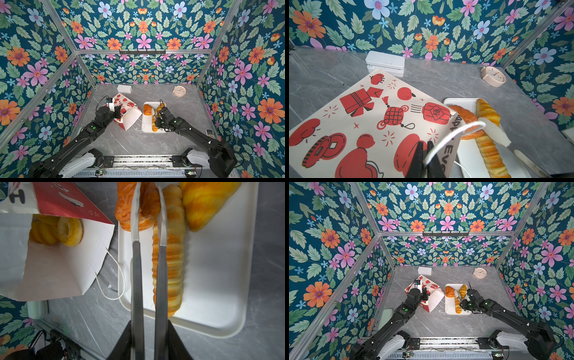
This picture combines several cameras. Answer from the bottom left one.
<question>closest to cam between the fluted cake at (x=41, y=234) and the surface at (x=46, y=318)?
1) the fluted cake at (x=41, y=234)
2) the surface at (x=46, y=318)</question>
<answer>1</answer>
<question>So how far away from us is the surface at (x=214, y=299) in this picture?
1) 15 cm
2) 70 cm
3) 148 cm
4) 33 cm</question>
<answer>1</answer>
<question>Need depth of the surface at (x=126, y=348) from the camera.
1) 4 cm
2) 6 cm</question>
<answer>2</answer>
